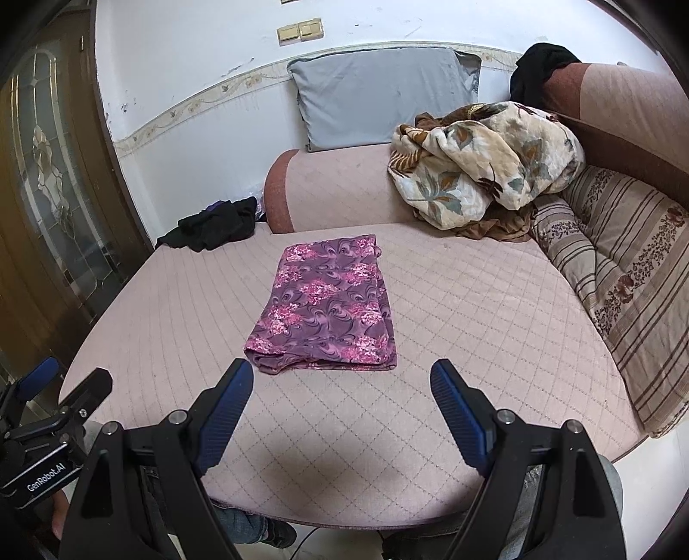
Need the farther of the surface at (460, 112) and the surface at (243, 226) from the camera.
The surface at (243, 226) is farther.
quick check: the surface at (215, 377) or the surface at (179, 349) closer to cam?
Pretty sure it's the surface at (215, 377).
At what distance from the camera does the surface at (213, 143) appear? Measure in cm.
Roughly 92.8 cm.
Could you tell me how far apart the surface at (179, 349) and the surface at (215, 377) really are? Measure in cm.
roughly 13.4 cm
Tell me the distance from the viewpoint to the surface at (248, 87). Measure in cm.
Close to 77.7 cm.
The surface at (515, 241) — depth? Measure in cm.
About 56.2 cm from the camera.
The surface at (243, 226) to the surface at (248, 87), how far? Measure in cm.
61.1 cm
